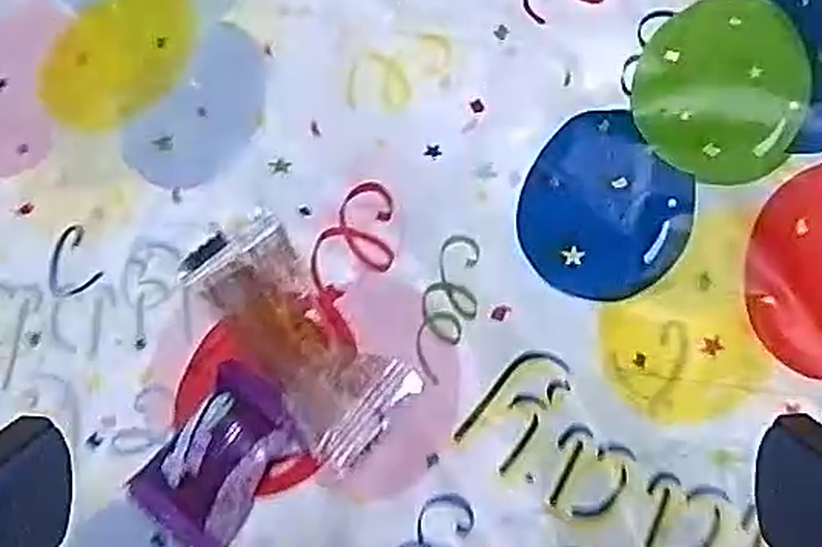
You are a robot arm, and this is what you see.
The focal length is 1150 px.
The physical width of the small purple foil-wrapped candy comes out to 22 millimeters.
